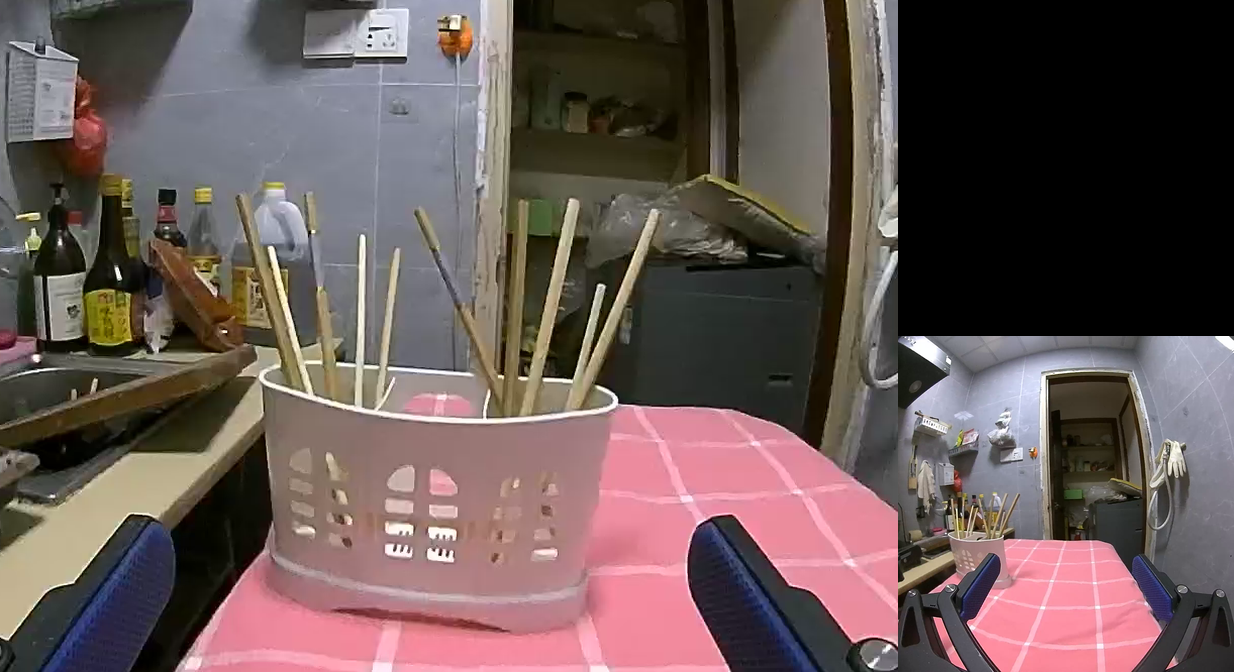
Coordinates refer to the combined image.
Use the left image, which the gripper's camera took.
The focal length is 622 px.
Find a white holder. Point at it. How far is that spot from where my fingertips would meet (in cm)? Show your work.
Where the fingertips would meet: at (423, 508), depth ≈ 13.1 cm
White holder: at (437, 504), depth ≈ 29.9 cm
Forward = object depth − fingertip depth = 29.9 − 13.1 = 16.8 cm
Right of the fingertips ≈ 0.7 cm
Down from the fingertips ≈ 4.3 cm
Straight-line distance = √(forward² + right² + down²) = √(16.8² + 0.7² + 4.3²) = 17.4 cm
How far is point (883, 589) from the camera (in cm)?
30.9
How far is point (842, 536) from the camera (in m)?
0.386
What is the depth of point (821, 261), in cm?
128.0
